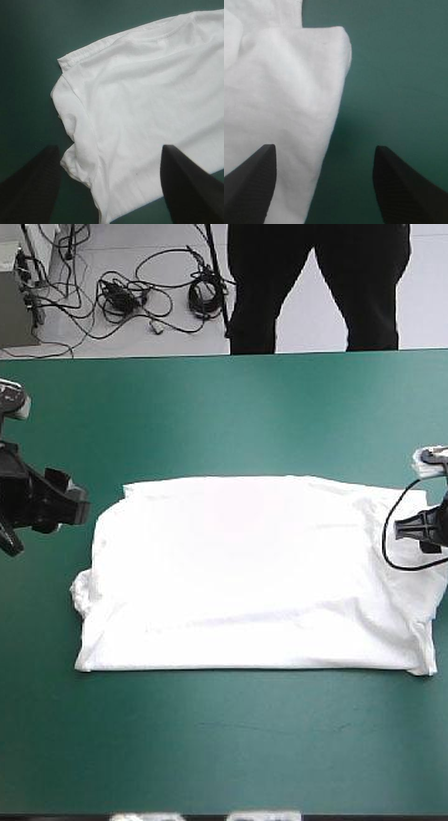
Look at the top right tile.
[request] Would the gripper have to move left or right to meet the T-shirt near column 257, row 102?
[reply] left
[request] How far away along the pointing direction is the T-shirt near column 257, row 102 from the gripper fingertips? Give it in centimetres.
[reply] 4.0
